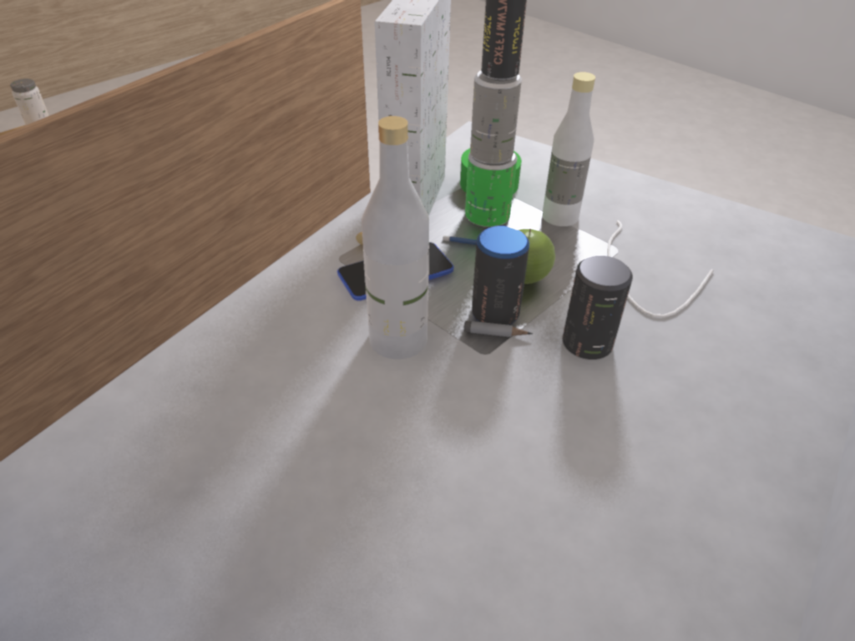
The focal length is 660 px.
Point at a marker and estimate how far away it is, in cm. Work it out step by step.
Location: (493, 329)
Edge pixels: (464, 326), (532, 333)
Size in the image = sqrt((532 - 464)^2 + (333 - 326)^2) = 68 px
Real size ≈ 8.8 cm
Depth = focal length * real size / size in the image = 660 * 8.8 / 68 = 85.4 cm
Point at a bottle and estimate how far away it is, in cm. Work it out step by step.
Location: (396, 251)
Edge pixels: (362, 237), (428, 237)
Size in the image = 428 - 362 = 66 px
Real size ≈ 7.3 cm
Depth = focal length * real size / size in the image = 660 * 7.3 / 66 = 73.0 cm
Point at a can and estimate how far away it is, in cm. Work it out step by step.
Location: (494, 119)
Edge pixels: (488, 164), (497, 81)
Size in the image = sqrt((497 - 488)^2 + (164 - 81)^2) = 83 px
Real size ≈ 12.0 cm
Depth = focal length * real size / size in the image = 660 * 12.0 / 83 = 95.4 cm
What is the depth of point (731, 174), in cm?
257.8
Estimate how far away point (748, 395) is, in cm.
80.4
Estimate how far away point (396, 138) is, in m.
0.662
